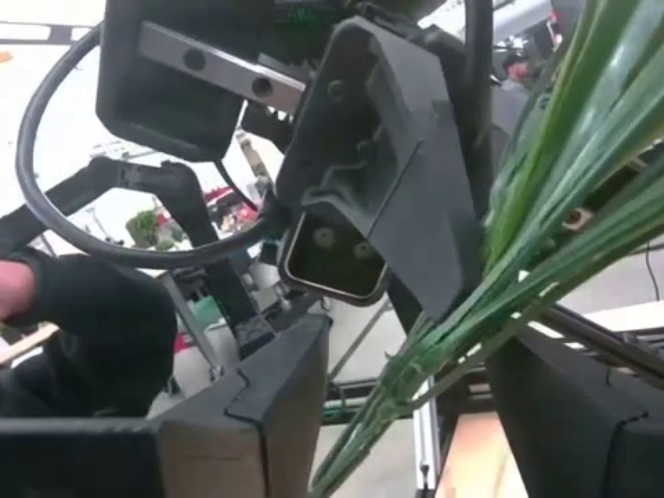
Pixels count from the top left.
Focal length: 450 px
point (489, 321) camera depth - 0.078 m
depth of point (648, 311) - 0.526 m
point (401, 220) distance to camera - 0.103 m
depth to point (472, 150) - 0.104 m
depth difference (point (310, 166) farther than point (567, 275)) - 0.064 m
depth at point (563, 129) - 0.072 m
